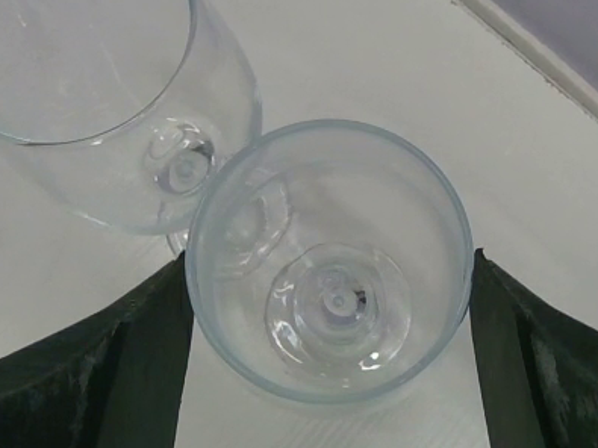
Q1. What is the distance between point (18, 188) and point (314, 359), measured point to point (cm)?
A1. 24.8 centimeters.

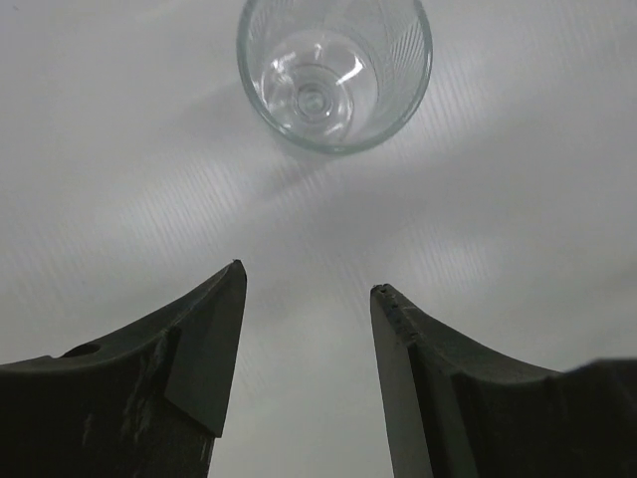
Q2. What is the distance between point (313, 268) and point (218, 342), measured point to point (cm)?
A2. 13.6 centimeters.

